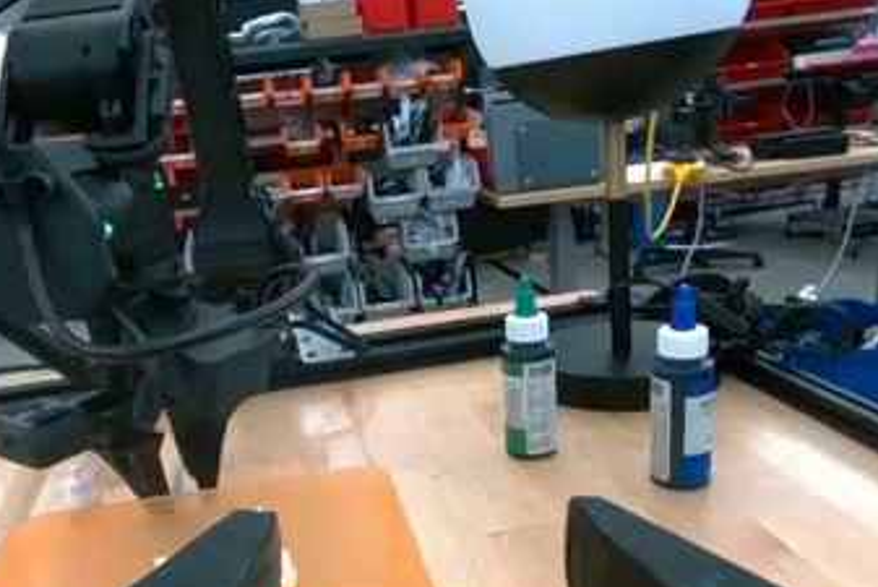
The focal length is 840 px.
The bottle at pixel (686, 371) sits forty-one centimetres from the gripper's fingertips.
